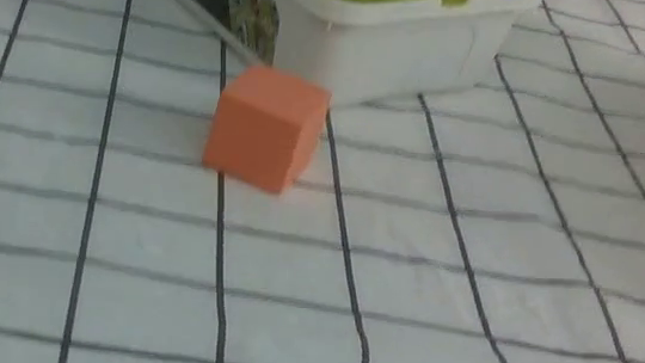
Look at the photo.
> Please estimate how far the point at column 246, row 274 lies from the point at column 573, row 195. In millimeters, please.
Roughly 181 millimeters
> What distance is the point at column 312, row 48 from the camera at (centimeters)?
Roughly 47.8 centimeters
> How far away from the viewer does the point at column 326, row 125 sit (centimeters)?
Roughly 48.7 centimeters
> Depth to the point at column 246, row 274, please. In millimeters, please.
Roughly 380 millimeters
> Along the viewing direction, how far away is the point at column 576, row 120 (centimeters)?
Roughly 56.5 centimeters
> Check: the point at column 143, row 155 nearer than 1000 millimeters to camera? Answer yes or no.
Yes
